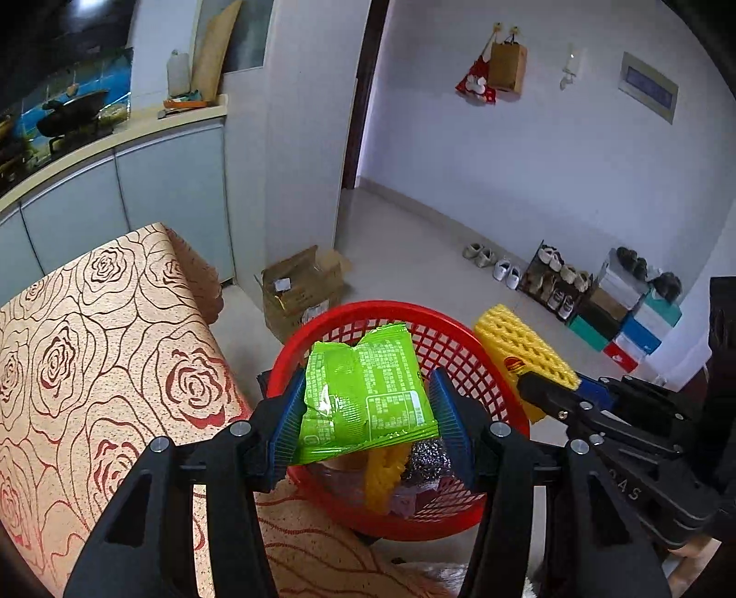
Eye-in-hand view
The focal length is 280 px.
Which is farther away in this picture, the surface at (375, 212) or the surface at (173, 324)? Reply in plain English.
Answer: In this photo, of the surface at (375, 212) and the surface at (173, 324), the more distant one is the surface at (375, 212).
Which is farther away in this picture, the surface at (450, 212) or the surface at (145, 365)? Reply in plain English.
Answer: In this photo, of the surface at (450, 212) and the surface at (145, 365), the more distant one is the surface at (450, 212).
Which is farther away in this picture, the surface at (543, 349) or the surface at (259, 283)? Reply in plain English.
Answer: In this photo, of the surface at (543, 349) and the surface at (259, 283), the more distant one is the surface at (259, 283).
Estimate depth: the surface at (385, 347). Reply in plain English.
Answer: The surface at (385, 347) appears at a camera distance of 12.1 centimeters.
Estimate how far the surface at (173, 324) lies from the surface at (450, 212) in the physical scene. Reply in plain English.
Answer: Going straight from the surface at (450, 212) to the surface at (173, 324) covers 195.6 centimeters.
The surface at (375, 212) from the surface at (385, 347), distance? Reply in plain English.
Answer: The 3D distance between the surface at (375, 212) and the surface at (385, 347) comes to 193.2 centimeters.
